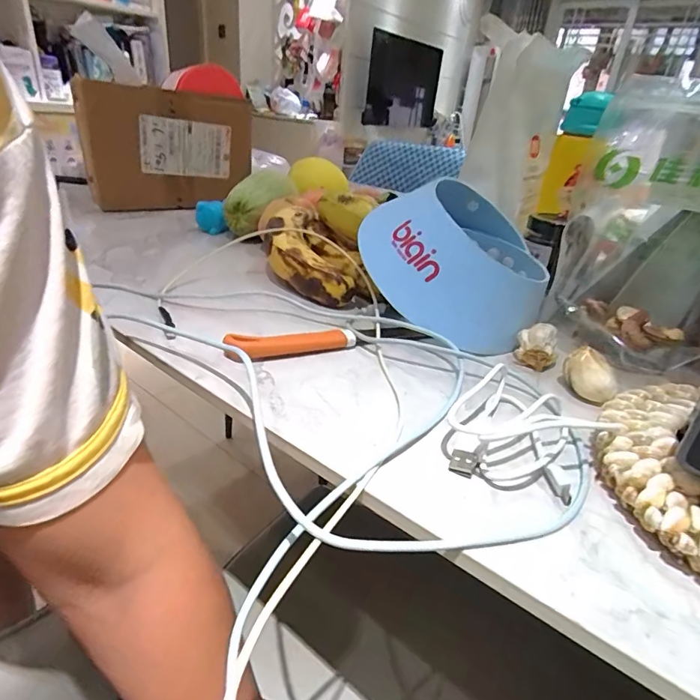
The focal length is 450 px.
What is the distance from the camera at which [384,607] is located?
1.519 feet

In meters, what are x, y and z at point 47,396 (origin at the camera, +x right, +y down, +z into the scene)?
(-0.110, 0.017, 0.163)

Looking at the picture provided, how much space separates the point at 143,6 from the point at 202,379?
8.105 feet

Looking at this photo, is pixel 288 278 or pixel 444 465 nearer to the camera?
pixel 444 465

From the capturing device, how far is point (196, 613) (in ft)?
0.70

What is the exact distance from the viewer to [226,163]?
704mm

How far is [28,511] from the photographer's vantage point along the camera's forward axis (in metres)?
0.17

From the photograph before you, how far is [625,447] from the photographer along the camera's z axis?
0.777 ft

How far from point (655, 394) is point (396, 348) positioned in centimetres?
17.3

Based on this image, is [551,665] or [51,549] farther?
[551,665]

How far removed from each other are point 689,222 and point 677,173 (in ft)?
0.12

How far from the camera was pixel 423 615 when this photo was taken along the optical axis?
45.2 cm

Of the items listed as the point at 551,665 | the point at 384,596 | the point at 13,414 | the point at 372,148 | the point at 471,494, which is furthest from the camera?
the point at 372,148

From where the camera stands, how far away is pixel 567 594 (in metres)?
0.18

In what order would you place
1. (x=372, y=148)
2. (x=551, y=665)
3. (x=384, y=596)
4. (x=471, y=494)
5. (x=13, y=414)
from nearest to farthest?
(x=13, y=414), (x=471, y=494), (x=551, y=665), (x=384, y=596), (x=372, y=148)

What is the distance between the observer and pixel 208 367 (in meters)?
0.30

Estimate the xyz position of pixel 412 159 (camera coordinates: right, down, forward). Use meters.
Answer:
(0.175, -0.533, 1.255)

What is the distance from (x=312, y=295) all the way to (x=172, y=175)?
1.362 feet

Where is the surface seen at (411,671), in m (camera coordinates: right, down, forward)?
(0.058, 0.306, 0.427)

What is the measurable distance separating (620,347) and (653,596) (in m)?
0.21

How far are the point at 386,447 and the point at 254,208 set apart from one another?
39.2 cm

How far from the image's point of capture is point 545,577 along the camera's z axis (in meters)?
0.19

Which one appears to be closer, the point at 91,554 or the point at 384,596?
the point at 91,554
